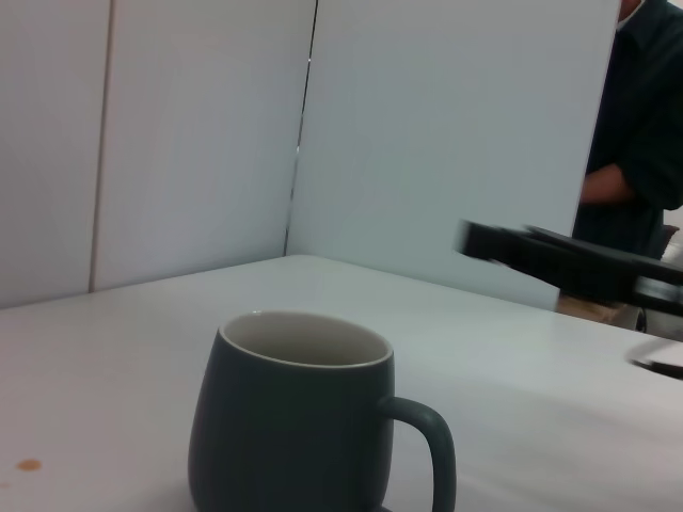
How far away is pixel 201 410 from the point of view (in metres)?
0.282

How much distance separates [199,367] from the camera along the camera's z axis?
1.562ft

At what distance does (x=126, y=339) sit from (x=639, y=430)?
38.9 centimetres

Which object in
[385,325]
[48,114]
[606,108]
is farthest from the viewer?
[606,108]

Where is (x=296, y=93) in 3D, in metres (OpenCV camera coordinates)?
(-0.051, -0.222, 0.872)

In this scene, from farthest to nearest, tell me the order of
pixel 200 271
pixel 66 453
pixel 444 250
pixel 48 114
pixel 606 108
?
pixel 606 108, pixel 444 250, pixel 200 271, pixel 48 114, pixel 66 453

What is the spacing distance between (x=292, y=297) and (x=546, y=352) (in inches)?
10.52

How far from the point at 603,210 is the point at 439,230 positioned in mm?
690

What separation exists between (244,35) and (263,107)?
0.311 feet

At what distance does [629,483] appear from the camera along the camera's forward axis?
15.22 inches

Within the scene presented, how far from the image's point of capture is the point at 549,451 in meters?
0.416

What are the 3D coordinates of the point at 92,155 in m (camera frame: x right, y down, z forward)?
(-0.212, -0.091, 0.575)

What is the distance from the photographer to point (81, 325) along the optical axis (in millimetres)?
532

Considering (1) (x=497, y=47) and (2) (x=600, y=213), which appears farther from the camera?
(2) (x=600, y=213)

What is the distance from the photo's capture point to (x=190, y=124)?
68.6cm

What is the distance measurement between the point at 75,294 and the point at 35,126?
0.528ft

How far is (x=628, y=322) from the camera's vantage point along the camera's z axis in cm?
147.7

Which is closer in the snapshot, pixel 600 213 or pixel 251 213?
pixel 251 213

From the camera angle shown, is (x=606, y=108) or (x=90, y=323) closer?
(x=90, y=323)

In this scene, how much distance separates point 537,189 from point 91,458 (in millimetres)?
636

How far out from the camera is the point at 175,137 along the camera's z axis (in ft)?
2.194

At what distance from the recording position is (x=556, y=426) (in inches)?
18.01

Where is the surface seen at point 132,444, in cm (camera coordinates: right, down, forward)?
(-10.9, 10.1, 35.5)
